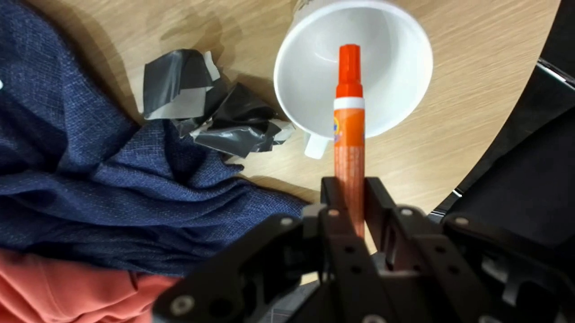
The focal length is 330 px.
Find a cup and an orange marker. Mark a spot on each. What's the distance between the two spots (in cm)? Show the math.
Cup: pixel (404, 89), depth ~ 21.9 cm
Orange marker: pixel (349, 130), depth ~ 16.2 cm
Offset in the image plane ~ 5.7 cm
Depth offset = 21.9 - 16.2 = 5.7 cm
Distance = sqrt(offset in the image plane**2 + depth offset**2) = sqrt(5.7**2 + 5.7**2) = 8.1 cm
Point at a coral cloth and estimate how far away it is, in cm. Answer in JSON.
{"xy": [68, 292], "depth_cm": 34.4}
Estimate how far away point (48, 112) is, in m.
0.309
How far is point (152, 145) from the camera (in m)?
0.309
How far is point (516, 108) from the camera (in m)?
1.178
